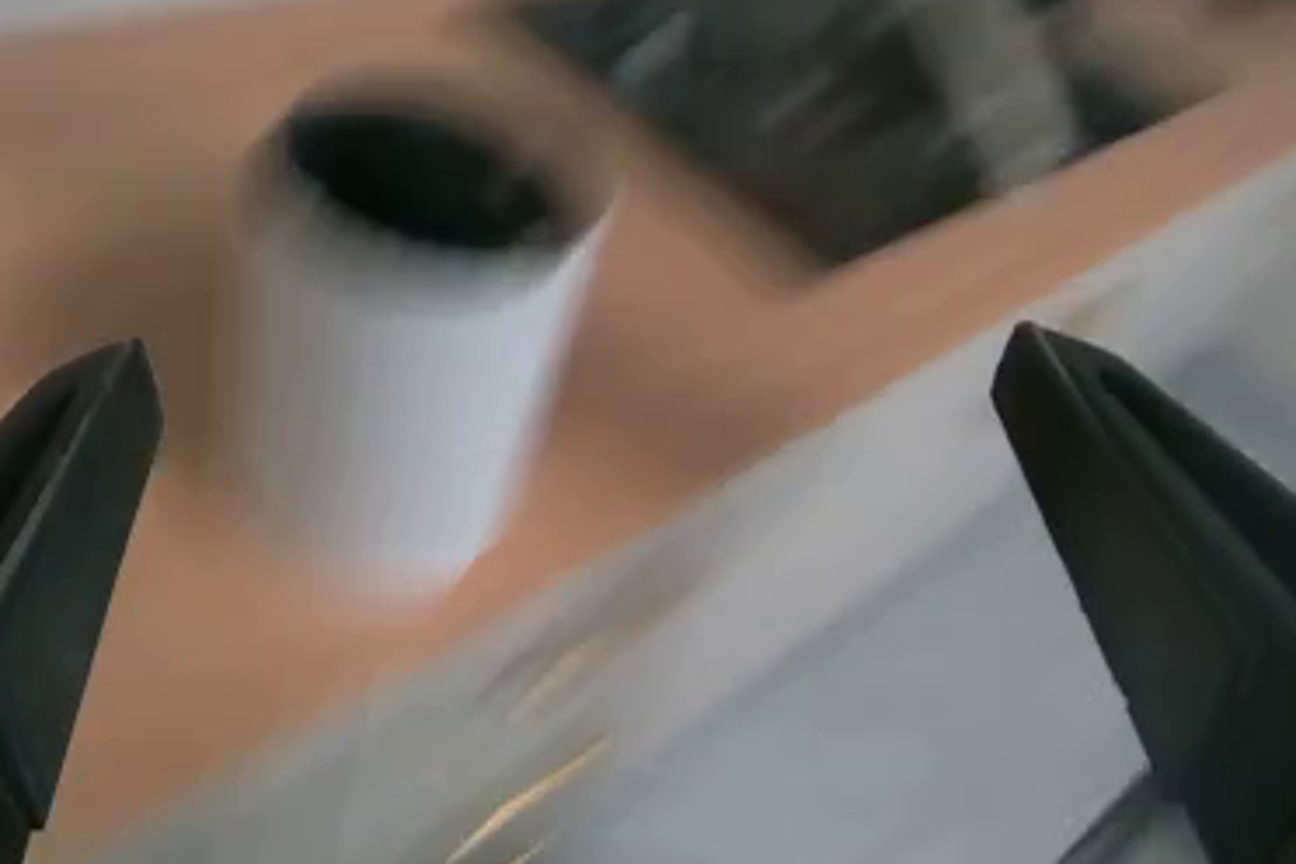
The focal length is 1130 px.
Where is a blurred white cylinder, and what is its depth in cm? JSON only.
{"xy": [402, 336], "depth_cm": 42.7}
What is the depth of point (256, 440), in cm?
50.7
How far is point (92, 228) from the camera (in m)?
0.70
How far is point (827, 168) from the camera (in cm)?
97.9
